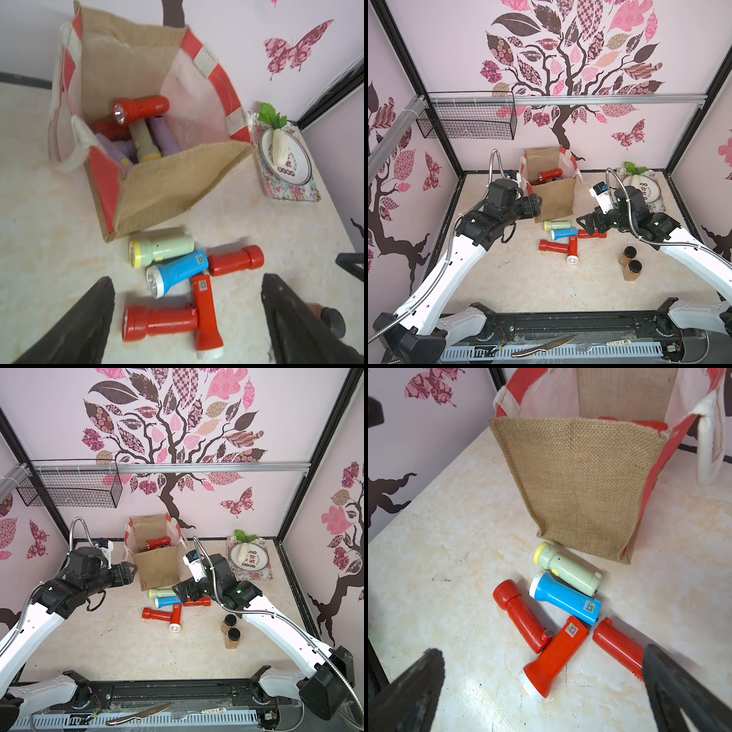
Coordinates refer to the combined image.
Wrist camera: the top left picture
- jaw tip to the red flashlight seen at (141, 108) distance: 35.6 centimeters
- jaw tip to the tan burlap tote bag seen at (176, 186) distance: 19.2 centimeters
